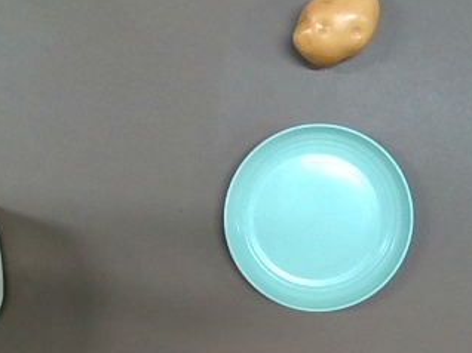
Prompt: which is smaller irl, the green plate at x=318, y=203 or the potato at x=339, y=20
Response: potato

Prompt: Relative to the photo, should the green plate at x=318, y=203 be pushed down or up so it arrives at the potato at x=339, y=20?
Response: up

